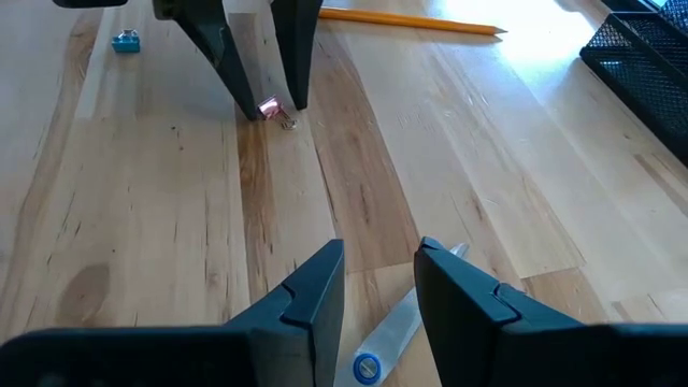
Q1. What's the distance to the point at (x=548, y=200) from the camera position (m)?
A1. 0.212 m from the camera.

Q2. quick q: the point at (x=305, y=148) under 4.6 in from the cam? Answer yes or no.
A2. No

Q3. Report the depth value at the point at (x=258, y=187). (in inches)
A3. It's about 7.3 in away.

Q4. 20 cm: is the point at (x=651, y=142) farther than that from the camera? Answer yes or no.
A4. Yes

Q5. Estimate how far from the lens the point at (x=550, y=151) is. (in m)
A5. Looks like 0.239 m.

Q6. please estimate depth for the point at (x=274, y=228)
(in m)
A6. Close to 0.173 m.

